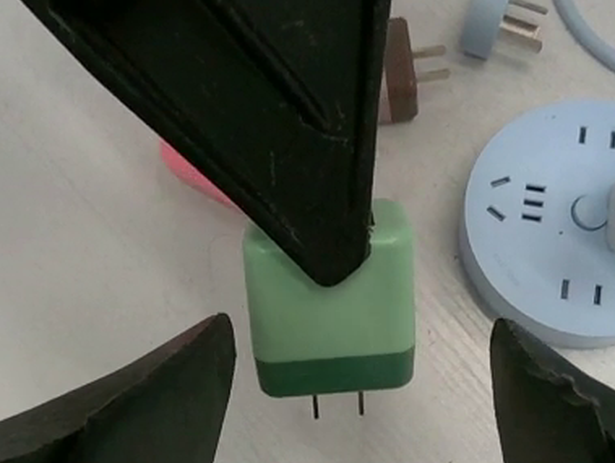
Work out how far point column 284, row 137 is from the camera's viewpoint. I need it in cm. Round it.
~13 centimeters.
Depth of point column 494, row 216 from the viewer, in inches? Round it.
~10 inches.
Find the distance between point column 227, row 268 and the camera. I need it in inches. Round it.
~11 inches.
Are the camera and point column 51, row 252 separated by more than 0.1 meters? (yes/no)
Yes.
